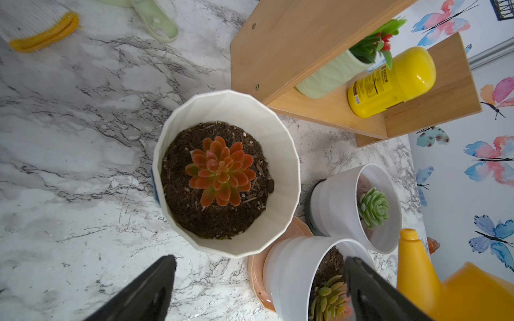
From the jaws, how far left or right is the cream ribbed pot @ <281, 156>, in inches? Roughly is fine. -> Right: 1 in
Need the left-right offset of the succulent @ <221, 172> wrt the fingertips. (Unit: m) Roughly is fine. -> Left: 0.04 m
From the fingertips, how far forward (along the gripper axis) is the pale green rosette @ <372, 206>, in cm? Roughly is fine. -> Approx. 16 cm
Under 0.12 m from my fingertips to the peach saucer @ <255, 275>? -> No
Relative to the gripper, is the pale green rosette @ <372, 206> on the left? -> No
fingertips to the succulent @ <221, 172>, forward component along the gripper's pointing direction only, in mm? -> Approx. 84 mm
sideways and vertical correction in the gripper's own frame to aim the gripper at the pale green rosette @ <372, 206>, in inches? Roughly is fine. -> Right: 7 in; down: 4 in
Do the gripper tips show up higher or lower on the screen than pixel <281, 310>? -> Higher
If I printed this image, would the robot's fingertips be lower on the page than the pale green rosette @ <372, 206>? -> Yes
